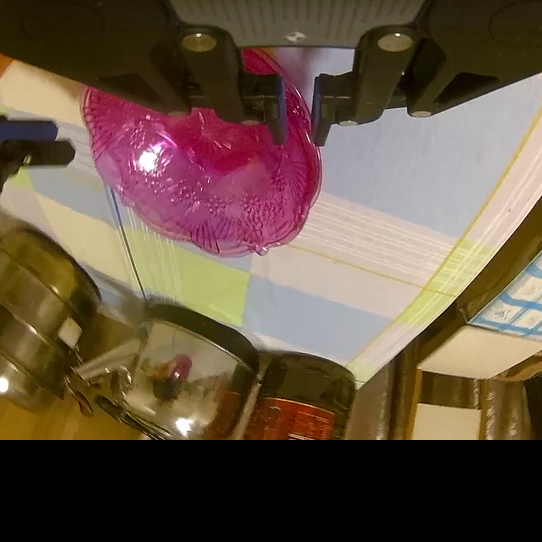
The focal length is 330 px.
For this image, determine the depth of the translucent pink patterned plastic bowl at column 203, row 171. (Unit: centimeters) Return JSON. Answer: {"estimate_cm": 26.8}
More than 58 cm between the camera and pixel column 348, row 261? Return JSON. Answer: {"estimate": false}
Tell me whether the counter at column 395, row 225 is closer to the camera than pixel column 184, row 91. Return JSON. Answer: {"estimate": false}
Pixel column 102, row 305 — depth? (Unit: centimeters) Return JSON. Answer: {"estimate_cm": 62.4}
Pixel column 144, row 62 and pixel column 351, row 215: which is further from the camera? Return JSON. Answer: {"estimate": "pixel column 351, row 215"}
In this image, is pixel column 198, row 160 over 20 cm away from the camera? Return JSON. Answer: {"estimate": true}
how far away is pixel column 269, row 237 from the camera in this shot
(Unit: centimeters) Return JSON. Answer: {"estimate_cm": 25.0}
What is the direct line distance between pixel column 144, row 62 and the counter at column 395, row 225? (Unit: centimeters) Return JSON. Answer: {"estimate_cm": 24.1}
